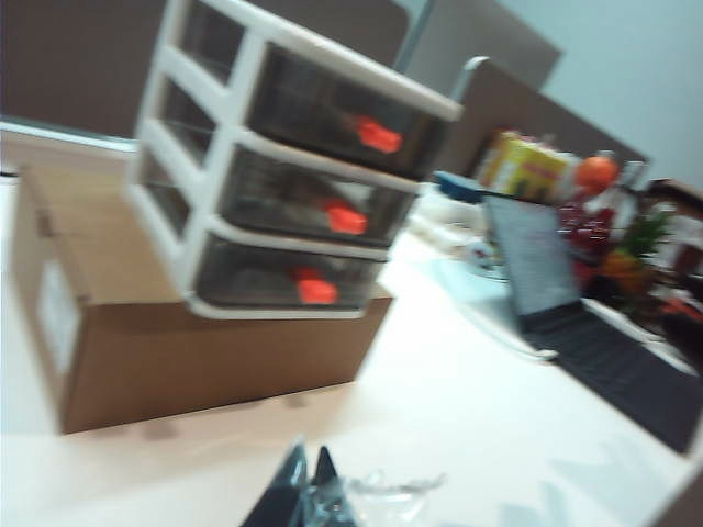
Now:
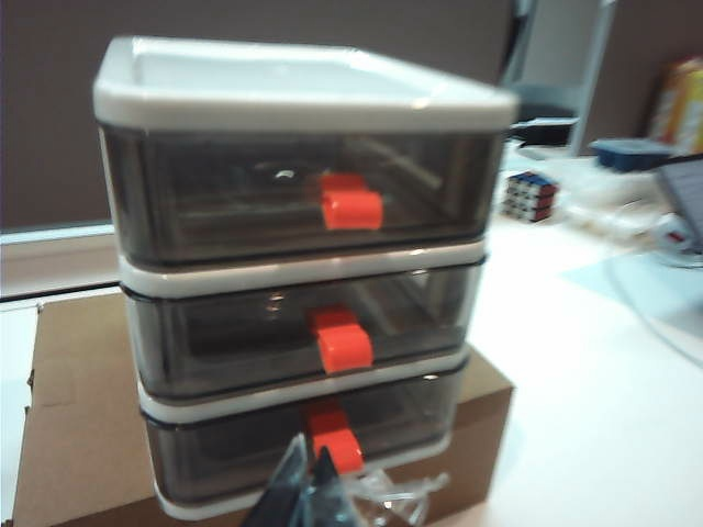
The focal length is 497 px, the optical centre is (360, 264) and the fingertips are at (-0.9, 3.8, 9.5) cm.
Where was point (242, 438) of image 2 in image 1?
[260, 268]
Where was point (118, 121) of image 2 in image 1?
[282, 43]
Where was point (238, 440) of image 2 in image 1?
[258, 269]
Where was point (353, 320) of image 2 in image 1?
[347, 208]
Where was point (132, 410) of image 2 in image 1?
[142, 251]
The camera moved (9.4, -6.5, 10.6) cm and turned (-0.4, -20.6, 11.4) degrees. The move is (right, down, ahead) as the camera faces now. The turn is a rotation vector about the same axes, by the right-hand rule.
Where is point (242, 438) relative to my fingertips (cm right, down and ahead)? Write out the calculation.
In image 1: (260, 268)
Lens distortion: small
Corrected for the turn = (260, 268) rotated by (0.4, 20.6, -11.4) degrees = (442, 266)
Disparity in x = 442 - 242 = 200 px
Pixels from centre = 442 - 360 = 82 px
Depth = (focal length * move right - pixels from centre * move ahead) / disparity = (497 * 9.4 - 82 * 10.6) / 200 = (4671.8 - 869.2) / 200 = 3802.6 / 200 = 19.0 cm
Right of the camera = (x - centre x) * depth / focal length = (242 - 360) * 19.0 / 497 = -4.5 cm
Down from the camera = (y - centre y) * depth / focal length = (438 - 264) * 19.0 / 497 = 6.7 cm
From the fingertips = (right, down, depth) - fingertips = (-4.5, 6.7, 19.0) - (-0.9, 3.8, 9.5) = (-3.6, 2.9, 9.5) cm
Between the fingers? no
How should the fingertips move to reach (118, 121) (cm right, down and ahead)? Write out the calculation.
In image 1: (282, 43)
Lens distortion: small
Corrected for the turn = (282, 43) rotated by (0.4, 20.6, -11.4) degrees = (419, 42)
Disparity in x = 419 - 118 = 301 px
Pixels from centre = 419 - 360 = 59 px
Depth = (focal length * move right - pixels from centre * move ahead) / disparity = (497 * 9.4 - 59 * 10.6) / 301 = (4671.8 - 625.4) / 301 = 4046.4 / 301 = 13.4 cm
Right of the camera = (x - centre x) * depth / focal length = (118 - 360) * 13.4 / 497 = -6.5 cm
Down from the camera = (y - centre y) * depth / focal length = (121 - 264) * 13.4 / 497 = -3.9 cm
From the fingertips = (right, down, depth) - fingertips = (-6.5, -3.9, 13.4) - (-0.9, 3.8, 9.5) = (-5.6, -7.7, 3.9) cm
Between the fingers? no
